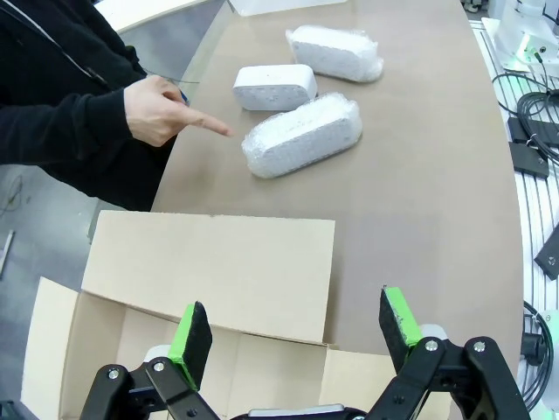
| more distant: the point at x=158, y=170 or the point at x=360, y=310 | the point at x=158, y=170 |
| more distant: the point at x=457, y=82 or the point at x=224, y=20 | the point at x=224, y=20 |
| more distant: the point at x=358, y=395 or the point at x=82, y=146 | the point at x=82, y=146 |
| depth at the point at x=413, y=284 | 37 cm |
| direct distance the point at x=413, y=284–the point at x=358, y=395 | 18 cm |
